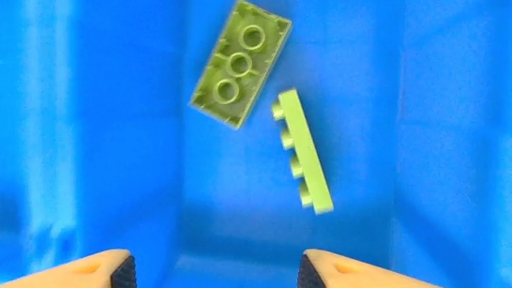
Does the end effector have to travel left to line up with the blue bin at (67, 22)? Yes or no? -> Yes
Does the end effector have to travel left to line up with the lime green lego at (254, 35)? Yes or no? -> No
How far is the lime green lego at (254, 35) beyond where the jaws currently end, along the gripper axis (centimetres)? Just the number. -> 13.4
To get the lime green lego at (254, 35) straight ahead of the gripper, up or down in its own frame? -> up
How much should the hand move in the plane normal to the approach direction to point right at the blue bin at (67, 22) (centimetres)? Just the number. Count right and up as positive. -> -5.2, 5.0
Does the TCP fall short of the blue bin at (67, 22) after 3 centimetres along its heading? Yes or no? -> Yes
